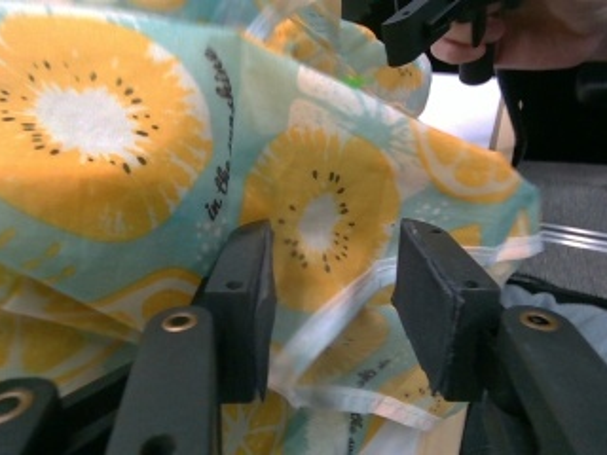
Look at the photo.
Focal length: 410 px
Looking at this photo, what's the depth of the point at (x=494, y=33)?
0.274 metres.

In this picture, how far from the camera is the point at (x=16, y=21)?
0.074 metres.

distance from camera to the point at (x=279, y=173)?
0.121 metres.

